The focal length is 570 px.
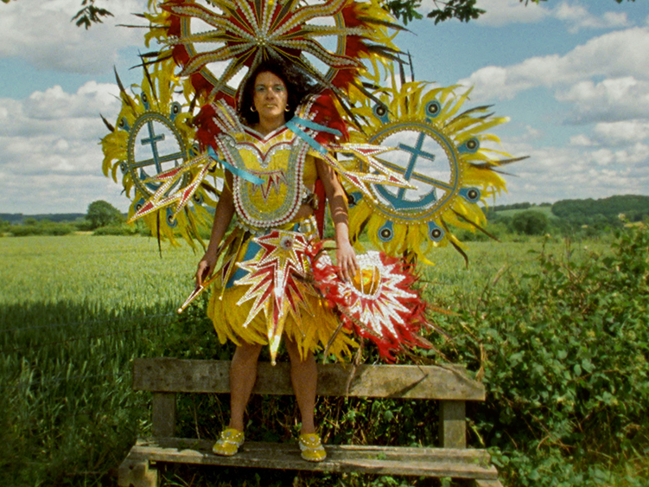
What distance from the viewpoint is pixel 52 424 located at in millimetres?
3354

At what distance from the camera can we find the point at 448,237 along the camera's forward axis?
2773mm

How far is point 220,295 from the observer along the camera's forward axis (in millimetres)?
2581

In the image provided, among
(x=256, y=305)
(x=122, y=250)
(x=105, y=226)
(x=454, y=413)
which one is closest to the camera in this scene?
(x=256, y=305)

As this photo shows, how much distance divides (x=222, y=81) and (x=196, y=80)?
0.20 meters

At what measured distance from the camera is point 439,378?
9.27ft

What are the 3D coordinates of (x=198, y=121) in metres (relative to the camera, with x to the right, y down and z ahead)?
(-0.62, -0.60, 2.76)

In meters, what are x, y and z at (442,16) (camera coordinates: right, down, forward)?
(1.07, -2.07, 5.25)

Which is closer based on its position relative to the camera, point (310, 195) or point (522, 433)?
point (310, 195)

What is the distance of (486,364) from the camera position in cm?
317

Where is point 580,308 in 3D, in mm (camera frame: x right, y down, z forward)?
(1658, 421, 3807)

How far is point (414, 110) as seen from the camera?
109 inches

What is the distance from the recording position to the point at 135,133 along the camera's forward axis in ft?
10.4

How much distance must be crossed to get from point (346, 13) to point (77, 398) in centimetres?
291

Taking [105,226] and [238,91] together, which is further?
[105,226]

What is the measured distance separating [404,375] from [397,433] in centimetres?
51

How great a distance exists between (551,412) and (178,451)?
198 centimetres

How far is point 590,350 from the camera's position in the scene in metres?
3.37

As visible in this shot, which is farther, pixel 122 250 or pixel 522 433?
pixel 122 250

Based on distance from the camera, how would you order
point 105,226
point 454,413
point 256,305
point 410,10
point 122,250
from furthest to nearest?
point 105,226, point 122,250, point 410,10, point 454,413, point 256,305

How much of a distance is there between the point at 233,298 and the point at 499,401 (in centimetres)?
166

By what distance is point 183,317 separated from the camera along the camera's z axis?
319cm

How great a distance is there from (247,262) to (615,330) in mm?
2371
